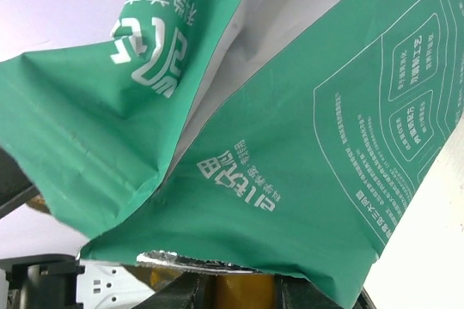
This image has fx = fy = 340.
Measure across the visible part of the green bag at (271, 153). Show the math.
Physical size ≈ 16.6 cm
Endpoints: (10, 153), (437, 153)
Size in pixels = 437 - 10 = 427 px
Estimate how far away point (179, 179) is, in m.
0.098
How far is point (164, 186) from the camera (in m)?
0.096
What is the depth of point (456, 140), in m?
0.288
